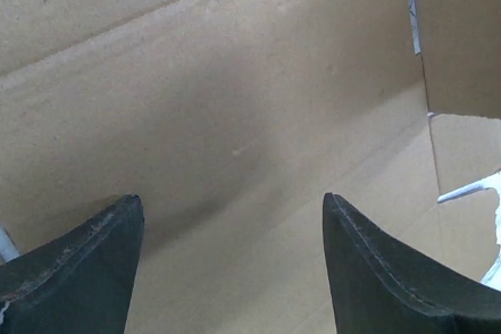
Measured at the fingertips, my distance to the box @ [130, 23] is 0.060 meters.
